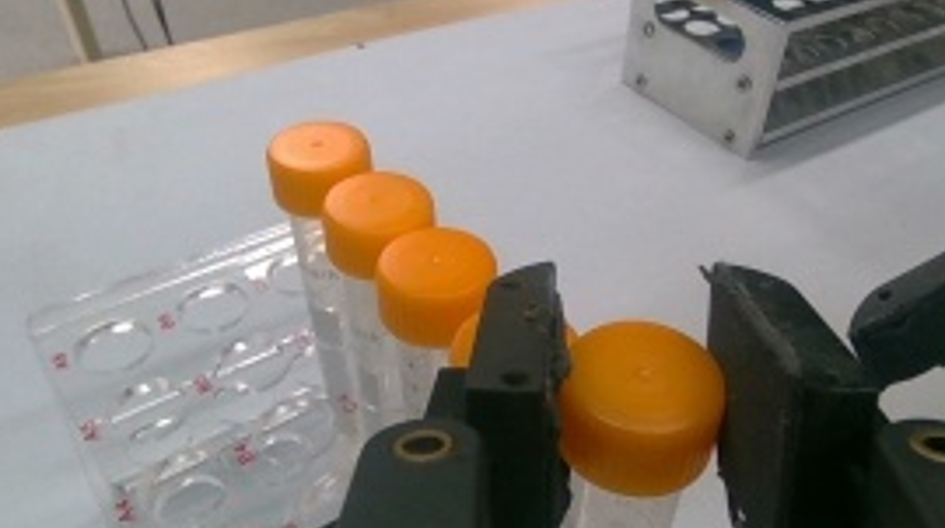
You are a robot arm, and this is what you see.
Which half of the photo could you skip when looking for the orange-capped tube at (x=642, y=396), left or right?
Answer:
left
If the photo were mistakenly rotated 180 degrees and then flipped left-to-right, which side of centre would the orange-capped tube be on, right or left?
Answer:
right
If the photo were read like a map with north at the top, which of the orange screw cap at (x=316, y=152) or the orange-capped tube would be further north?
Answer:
the orange screw cap
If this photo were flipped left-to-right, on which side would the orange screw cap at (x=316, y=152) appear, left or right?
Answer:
right
